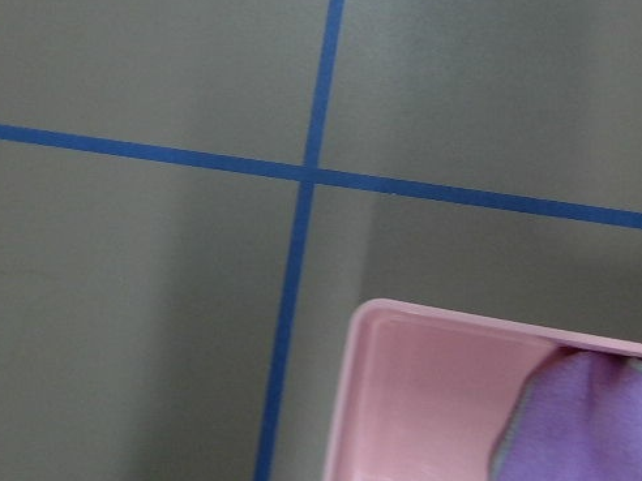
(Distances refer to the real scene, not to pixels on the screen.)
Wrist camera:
- Give me the direct distance from point (89, 34) to point (466, 252).
- Roughly 29.7 centimetres.
- What's the z-distance of point (449, 124) from the camera?
- Roughly 38.9 centimetres.
- What's the camera's distance to point (195, 228)?
- Roughly 39.9 centimetres.
- Point (355, 228) closer than 85 centimetres to the lens? Write 1 for yes and 0 for no.
- 1
- 20 centimetres — is point (466, 252) closer than that to the camera? Write 1 for yes and 0 for no.
- 0
- Check whether the distance from the camera to point (352, 215) is below 60 centimetres. Write 1 for yes and 0 for no.
- 1
- Check whether the distance from the camera to point (501, 306) exceeds 30 centimetres. Write 1 for yes and 0 for no.
- 1
- Tell me the distance from the camera to point (89, 34).
- Roughly 41.8 centimetres.
